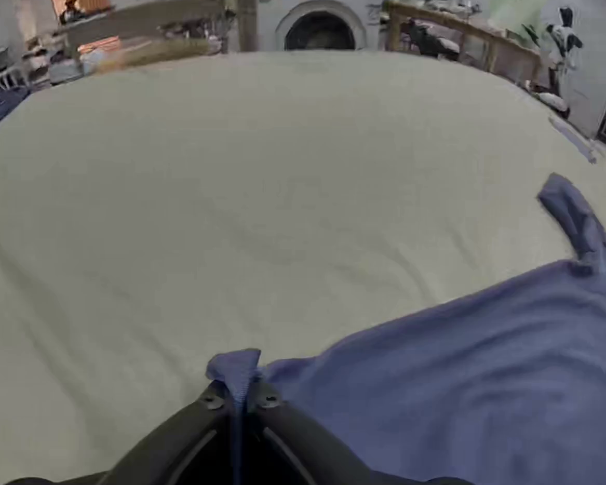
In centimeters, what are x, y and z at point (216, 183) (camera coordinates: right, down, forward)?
(-8.0, -5.6, 26.8)

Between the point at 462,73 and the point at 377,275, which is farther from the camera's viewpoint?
the point at 462,73

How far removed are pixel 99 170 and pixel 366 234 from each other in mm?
288

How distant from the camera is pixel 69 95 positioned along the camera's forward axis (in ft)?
1.535

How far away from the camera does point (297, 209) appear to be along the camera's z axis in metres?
0.255

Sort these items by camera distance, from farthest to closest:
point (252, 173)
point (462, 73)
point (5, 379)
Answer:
point (462, 73), point (252, 173), point (5, 379)

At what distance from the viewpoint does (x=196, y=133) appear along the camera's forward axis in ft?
1.101

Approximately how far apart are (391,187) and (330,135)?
111mm

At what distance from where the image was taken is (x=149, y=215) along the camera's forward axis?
23.0cm

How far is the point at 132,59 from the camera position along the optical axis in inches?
47.71

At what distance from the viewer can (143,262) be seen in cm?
19.7

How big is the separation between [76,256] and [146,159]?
0.145m

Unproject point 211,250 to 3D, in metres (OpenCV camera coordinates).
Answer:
(-0.068, 0.006, 0.213)

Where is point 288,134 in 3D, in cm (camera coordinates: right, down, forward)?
(-1.3, -13.1, 34.7)

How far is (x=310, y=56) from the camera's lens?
67.5cm

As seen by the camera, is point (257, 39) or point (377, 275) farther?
point (257, 39)

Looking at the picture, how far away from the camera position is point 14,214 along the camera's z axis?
0.209 metres

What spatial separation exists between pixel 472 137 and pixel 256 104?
1.150 ft

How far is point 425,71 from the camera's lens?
0.714m

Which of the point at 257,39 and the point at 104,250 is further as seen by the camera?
the point at 257,39

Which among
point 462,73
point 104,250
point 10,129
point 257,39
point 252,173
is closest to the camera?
point 104,250

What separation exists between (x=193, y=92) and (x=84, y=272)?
38.4 centimetres

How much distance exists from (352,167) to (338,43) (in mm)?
1238
